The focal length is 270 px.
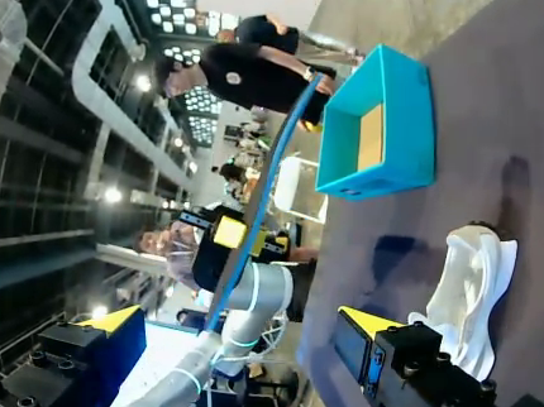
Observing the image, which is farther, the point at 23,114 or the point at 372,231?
the point at 23,114

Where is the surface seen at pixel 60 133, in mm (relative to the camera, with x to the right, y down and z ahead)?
(-4377, -1561, 4146)

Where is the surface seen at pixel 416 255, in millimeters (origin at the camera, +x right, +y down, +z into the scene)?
(307, 105, 494)

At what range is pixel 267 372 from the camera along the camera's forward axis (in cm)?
356.1

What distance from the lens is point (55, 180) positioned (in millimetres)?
4340

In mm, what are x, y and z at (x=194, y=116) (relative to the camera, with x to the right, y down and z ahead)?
(-2123, -2449, 6949)

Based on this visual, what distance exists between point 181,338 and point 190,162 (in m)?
6.015

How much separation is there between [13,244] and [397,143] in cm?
585.2

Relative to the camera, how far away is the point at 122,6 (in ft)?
14.638

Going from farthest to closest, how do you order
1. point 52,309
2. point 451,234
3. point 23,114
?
point 52,309
point 23,114
point 451,234

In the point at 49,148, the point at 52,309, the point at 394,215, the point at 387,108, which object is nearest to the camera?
the point at 387,108

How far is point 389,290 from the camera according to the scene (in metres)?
0.557

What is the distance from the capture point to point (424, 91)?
0.500m

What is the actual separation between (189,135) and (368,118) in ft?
23.532

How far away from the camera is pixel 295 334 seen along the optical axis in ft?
10.146

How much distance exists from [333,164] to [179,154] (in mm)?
7302

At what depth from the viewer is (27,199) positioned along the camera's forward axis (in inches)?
138.73

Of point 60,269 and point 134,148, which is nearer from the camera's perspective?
point 60,269

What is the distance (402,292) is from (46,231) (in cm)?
643.2

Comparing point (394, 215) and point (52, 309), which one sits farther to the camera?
point (52, 309)

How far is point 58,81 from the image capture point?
3566 millimetres

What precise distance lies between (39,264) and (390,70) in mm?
6602

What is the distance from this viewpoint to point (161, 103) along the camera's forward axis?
6.917m
